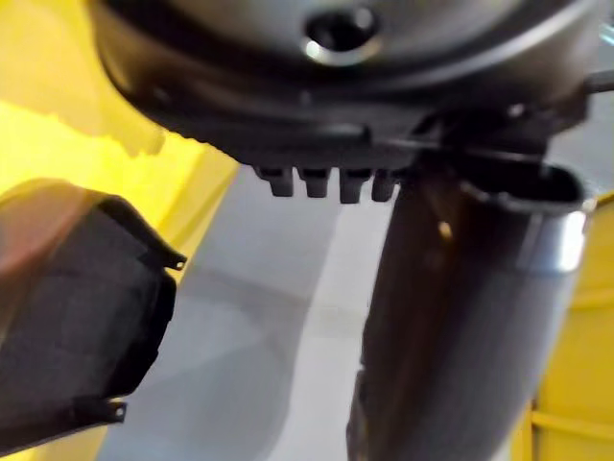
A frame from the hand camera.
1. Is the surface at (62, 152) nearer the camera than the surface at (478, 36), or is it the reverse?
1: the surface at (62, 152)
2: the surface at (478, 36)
2
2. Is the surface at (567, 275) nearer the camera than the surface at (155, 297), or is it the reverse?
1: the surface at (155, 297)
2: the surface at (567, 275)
2
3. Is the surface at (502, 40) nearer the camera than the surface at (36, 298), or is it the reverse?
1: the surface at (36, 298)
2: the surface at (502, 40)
2
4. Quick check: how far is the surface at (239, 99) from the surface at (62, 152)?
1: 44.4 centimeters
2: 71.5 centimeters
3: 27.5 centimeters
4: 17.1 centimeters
4
